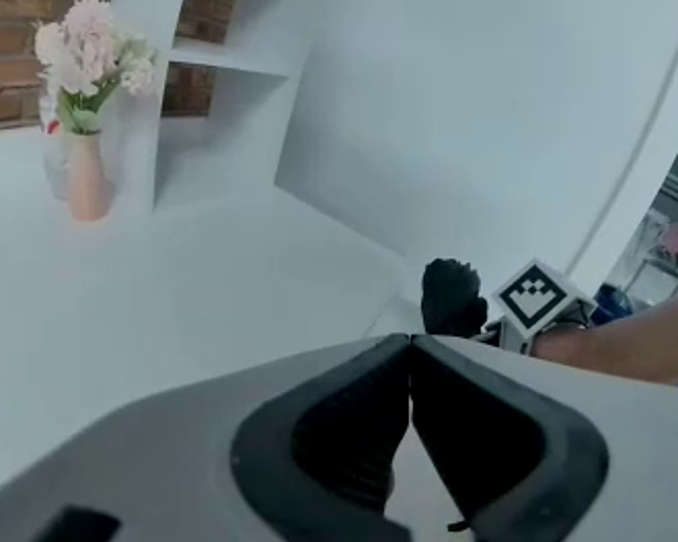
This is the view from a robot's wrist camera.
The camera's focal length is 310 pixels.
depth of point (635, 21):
13.2 inches
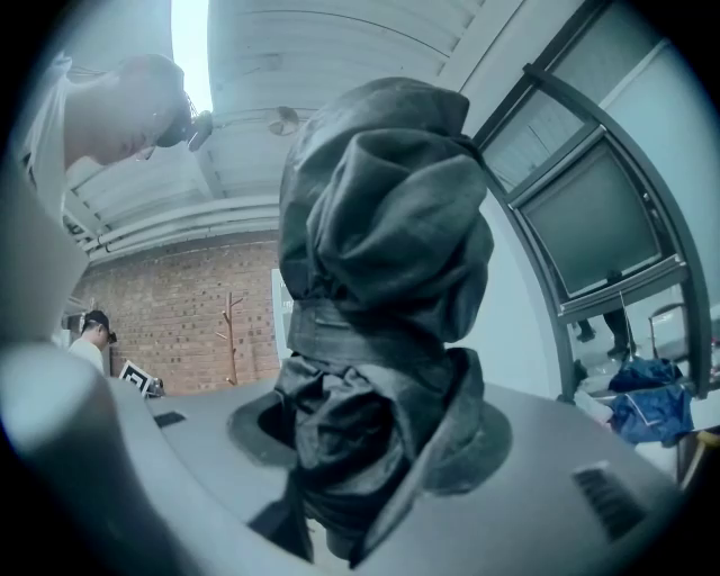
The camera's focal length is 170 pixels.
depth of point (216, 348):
43.9 inches
